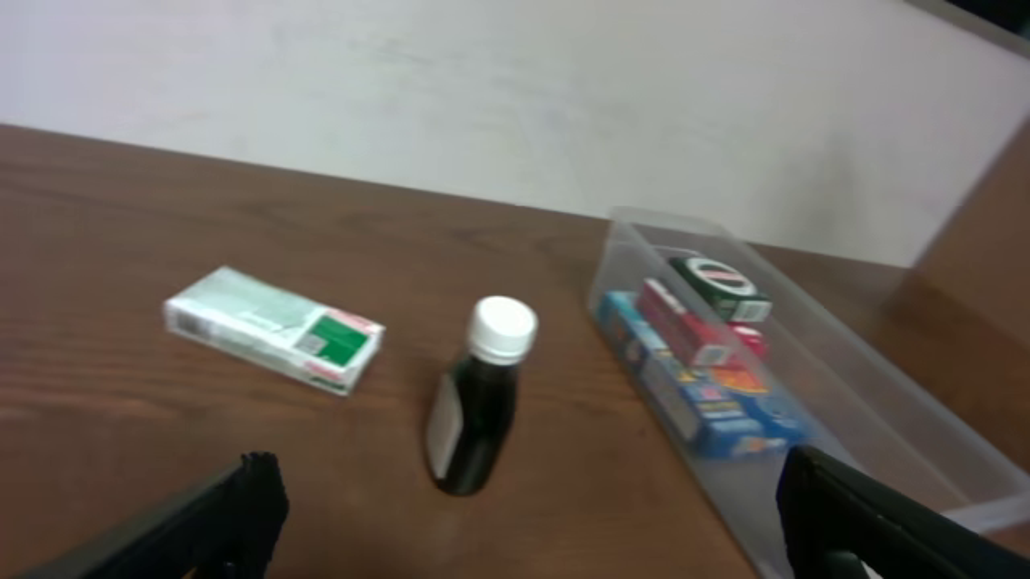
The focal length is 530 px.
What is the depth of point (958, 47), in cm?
69.0
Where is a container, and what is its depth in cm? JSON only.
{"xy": [881, 425], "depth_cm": 35.4}
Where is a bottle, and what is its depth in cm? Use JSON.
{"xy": [473, 407], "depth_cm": 26.0}
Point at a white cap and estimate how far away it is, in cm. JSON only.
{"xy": [502, 327], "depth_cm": 24.4}
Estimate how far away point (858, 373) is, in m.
0.372
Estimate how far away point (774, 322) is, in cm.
43.5
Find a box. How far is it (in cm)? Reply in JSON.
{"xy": [292, 335], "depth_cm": 31.7}
